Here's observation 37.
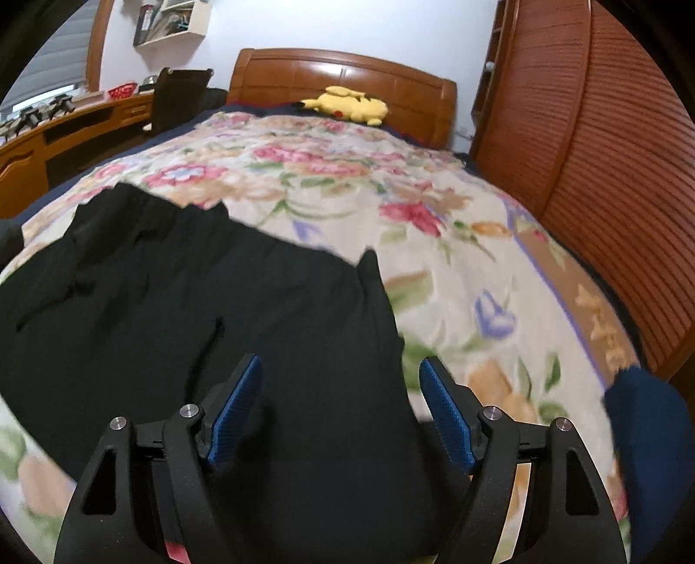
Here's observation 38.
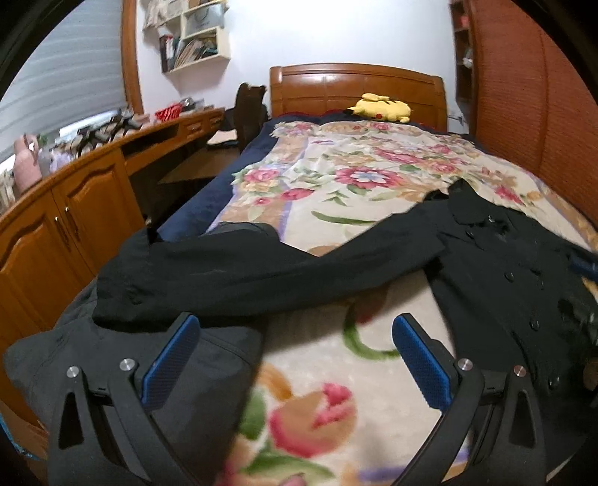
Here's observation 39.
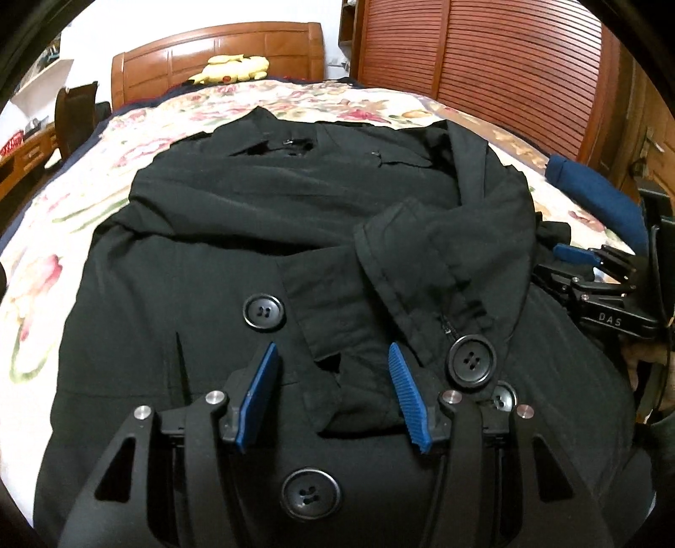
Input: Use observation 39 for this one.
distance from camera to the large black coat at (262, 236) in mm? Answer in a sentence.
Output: The large black coat at (262, 236) appears at a camera distance of 166 mm.
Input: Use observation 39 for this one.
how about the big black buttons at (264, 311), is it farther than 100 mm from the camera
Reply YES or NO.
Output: YES
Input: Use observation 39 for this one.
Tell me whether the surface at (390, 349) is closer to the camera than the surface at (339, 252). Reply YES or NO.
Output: YES
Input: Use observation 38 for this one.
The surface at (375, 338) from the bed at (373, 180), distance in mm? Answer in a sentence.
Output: The distance from the surface at (375, 338) to the bed at (373, 180) is 474 mm.
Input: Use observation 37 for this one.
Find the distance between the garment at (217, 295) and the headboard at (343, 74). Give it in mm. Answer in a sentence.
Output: The direct distance between the garment at (217, 295) and the headboard at (343, 74) works out to 1650 mm.
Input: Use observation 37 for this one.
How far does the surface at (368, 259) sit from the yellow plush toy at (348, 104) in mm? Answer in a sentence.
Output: The actual distance between the yellow plush toy at (348, 104) and the surface at (368, 259) is close to 1299 mm.
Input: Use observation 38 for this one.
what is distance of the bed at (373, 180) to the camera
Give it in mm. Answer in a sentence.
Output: The camera is separated from the bed at (373, 180) by 583 mm.
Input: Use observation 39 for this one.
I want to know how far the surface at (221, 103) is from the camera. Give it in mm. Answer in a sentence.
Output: The distance from the camera to the surface at (221, 103) is 808 mm.
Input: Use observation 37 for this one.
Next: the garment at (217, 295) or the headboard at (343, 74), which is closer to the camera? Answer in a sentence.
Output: Depth-wise, of the garment at (217, 295) and the headboard at (343, 74), the nearer is the garment.
